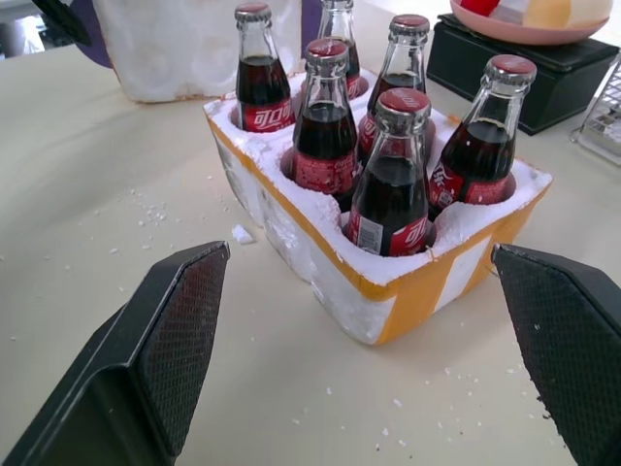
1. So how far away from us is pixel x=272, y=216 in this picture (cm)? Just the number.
31.3
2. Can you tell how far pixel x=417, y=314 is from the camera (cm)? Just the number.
27.3
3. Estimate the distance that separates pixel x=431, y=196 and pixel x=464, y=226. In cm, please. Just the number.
4.6
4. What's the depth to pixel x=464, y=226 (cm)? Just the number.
24.2
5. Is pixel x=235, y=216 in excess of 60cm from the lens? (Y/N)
N
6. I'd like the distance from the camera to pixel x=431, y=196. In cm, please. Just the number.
28.1
